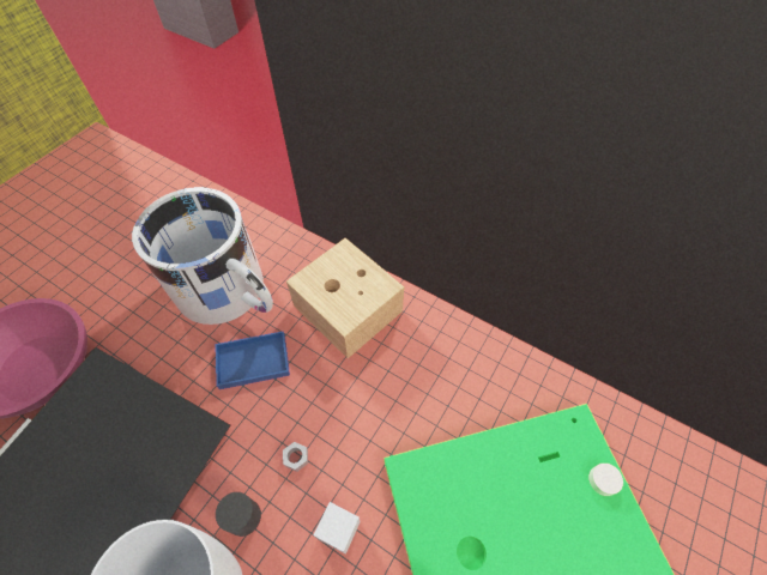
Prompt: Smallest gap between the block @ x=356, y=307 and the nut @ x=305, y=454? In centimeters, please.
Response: 9.0

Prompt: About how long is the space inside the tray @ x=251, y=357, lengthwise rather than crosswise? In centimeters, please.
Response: 6.1

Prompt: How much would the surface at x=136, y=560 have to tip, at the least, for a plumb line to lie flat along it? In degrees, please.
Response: 3

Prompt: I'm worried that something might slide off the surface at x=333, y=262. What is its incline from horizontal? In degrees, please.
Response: 0

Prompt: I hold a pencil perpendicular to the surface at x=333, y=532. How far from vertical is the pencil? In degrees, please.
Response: 0

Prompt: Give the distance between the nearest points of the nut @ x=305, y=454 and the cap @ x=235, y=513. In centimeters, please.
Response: 3.4

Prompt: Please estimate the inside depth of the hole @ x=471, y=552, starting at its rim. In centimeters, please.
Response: 0.9

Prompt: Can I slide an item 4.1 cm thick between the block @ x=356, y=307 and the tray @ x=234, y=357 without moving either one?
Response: Nope.

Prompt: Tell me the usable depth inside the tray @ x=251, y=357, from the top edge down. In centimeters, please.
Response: 0.8

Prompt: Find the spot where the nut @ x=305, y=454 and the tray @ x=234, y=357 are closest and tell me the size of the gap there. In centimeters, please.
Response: 6.5

